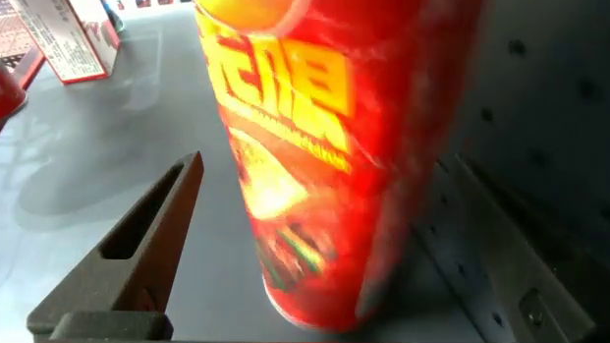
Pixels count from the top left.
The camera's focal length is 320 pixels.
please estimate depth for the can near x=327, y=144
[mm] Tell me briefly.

Relative to the camera, the can near x=327, y=144 sits at a depth of 85 millimeters.

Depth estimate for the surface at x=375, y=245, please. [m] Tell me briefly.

The camera is separated from the surface at x=375, y=245 by 0.113 meters.

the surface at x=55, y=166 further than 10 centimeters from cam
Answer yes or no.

yes

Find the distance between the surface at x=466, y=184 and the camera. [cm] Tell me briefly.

The surface at x=466, y=184 lies at roughly 10.9 centimeters from the camera.

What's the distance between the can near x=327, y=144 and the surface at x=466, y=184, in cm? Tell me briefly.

The can near x=327, y=144 and the surface at x=466, y=184 sit about 5.6 centimeters from each other.

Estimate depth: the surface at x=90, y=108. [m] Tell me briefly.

Relative to the camera, the surface at x=90, y=108 sits at a depth of 0.317 meters.

